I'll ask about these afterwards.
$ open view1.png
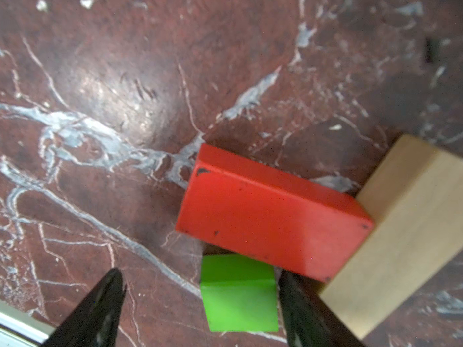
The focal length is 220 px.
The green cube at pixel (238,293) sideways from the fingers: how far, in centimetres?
1.5 centimetres right
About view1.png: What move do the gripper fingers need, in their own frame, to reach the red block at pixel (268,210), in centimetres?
2.2 centimetres right; 3.8 centimetres up; 0.4 centimetres back
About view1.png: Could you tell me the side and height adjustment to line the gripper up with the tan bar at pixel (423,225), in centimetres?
7.1 centimetres right; 3.7 centimetres up
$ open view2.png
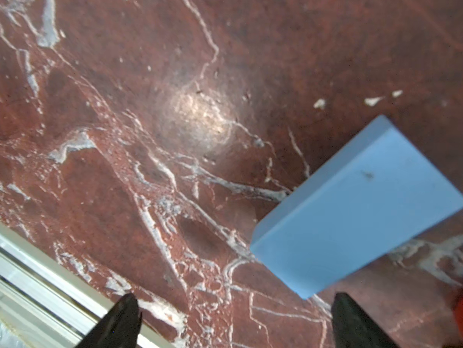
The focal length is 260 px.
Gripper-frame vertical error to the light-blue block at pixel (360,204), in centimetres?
4.3 centimetres up
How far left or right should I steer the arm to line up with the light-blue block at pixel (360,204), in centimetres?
3.7 centimetres right
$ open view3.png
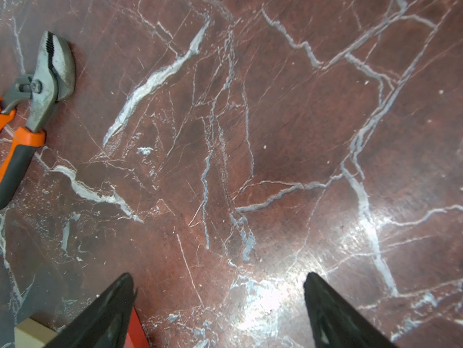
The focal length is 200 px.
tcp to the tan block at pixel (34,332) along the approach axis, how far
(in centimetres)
5.8 centimetres
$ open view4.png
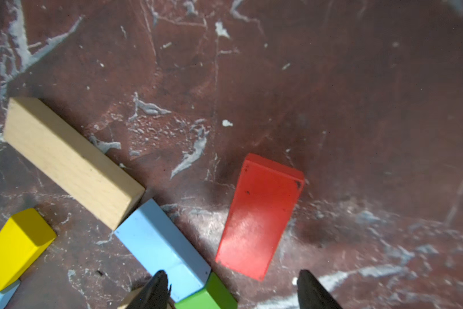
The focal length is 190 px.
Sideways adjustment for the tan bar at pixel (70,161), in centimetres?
9.7 centimetres left
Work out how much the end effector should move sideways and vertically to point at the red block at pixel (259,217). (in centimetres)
1.3 centimetres right; 2.3 centimetres up
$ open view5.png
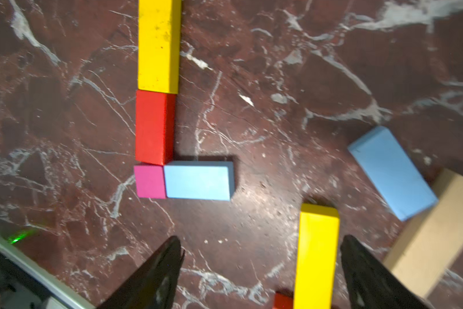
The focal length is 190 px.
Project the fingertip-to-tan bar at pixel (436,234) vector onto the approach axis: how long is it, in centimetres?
3.4 centimetres
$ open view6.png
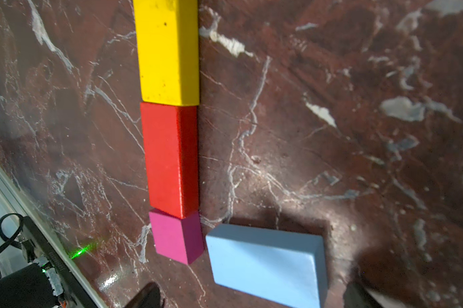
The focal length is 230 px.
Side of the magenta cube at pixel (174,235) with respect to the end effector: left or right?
left
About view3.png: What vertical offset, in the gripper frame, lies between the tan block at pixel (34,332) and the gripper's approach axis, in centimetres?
16.7 centimetres down
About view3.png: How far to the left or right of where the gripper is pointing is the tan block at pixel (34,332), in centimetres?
21.1 centimetres left
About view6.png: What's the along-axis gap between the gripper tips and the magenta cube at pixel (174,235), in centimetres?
4.2 centimetres
